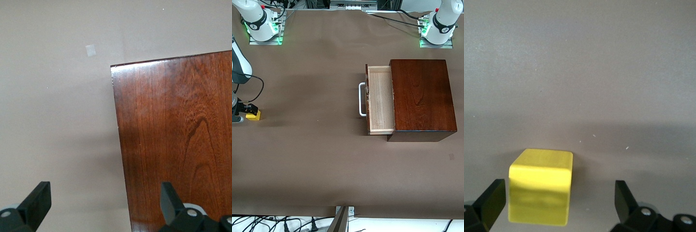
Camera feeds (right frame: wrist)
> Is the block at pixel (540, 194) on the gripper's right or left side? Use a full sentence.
In this image, the block at pixel (540, 194) sits on the gripper's left.
